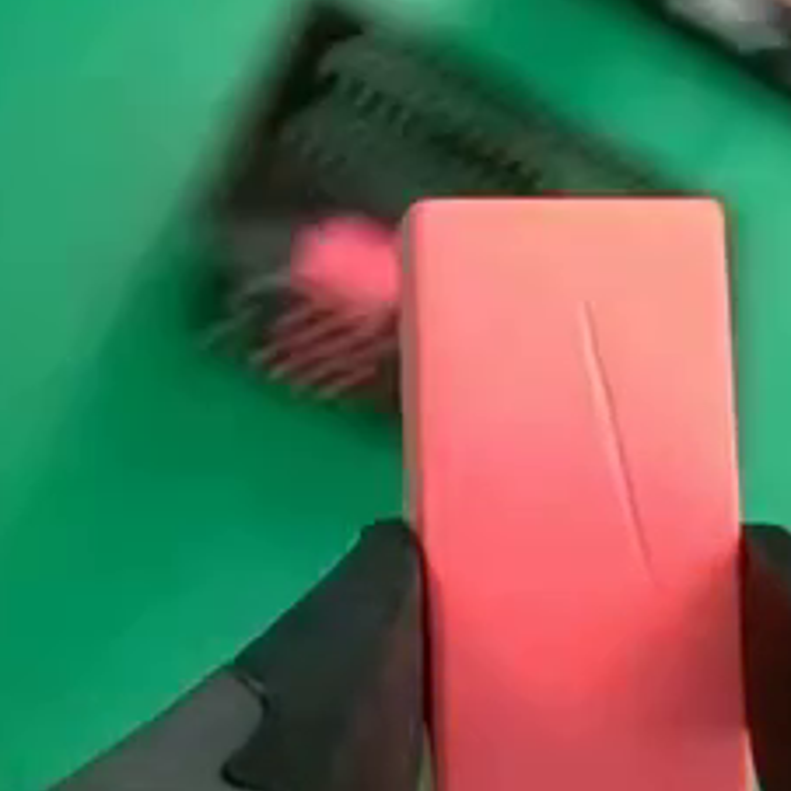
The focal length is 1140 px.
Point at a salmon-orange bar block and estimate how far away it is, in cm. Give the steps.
Position in the image: (572, 435)
Edges: (420, 544), (735, 530)
Size in the image = √((735 - 420)² + (544 - 530)²) = 315 px
Real size ≈ 2.7 cm
Distance from the camera = focal length · real size / size in the image = 1140 · 2.7 / 315 = 9.8 cm
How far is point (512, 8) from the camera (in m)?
0.45
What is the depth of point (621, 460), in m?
0.10
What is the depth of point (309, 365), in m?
0.30
